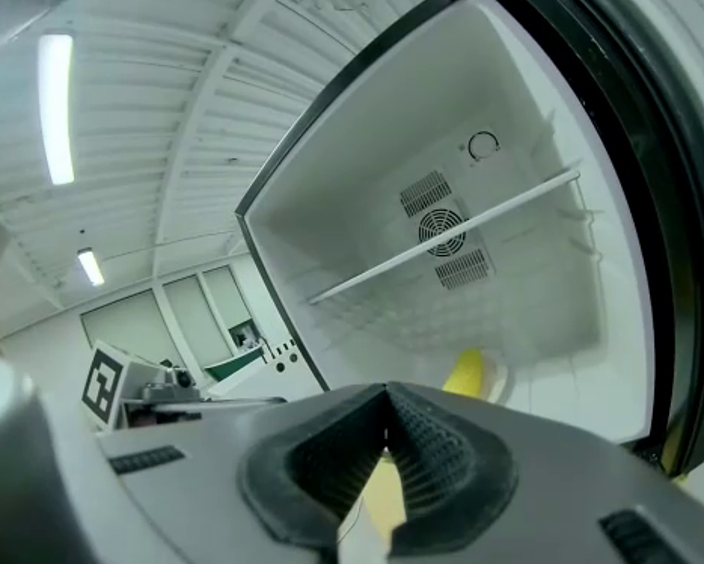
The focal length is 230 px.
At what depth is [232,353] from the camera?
4571 millimetres

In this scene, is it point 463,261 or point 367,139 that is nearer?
point 367,139

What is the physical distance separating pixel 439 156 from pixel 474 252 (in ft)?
0.56

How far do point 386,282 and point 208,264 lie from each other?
17.701 feet

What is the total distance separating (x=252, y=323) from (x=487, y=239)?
5509 millimetres

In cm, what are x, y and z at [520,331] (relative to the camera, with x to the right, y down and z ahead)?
(28.5, 8.7, 32.0)

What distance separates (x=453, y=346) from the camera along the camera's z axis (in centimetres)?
41.3

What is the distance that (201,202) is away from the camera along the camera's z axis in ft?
9.10

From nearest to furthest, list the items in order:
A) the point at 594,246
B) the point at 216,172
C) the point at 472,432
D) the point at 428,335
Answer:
the point at 472,432 → the point at 594,246 → the point at 428,335 → the point at 216,172

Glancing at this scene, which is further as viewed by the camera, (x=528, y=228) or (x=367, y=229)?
(x=367, y=229)

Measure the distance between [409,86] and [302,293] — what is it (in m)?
0.30

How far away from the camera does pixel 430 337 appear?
439 mm

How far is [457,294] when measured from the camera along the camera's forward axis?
1.243ft

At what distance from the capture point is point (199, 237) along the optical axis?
3.60 metres

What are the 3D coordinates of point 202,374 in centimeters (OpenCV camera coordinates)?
(-289.6, 174.8, 394.3)

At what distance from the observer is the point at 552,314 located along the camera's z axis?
0.28 meters

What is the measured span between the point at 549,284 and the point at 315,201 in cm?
40.0

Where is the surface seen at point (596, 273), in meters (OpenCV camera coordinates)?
(0.249, -0.008, 0.155)

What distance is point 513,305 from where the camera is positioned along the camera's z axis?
320 mm

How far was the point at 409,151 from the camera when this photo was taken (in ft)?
1.09

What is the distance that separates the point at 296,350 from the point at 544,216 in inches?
107.42

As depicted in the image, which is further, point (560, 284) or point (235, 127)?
point (235, 127)

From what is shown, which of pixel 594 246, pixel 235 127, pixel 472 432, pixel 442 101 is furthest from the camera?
pixel 235 127
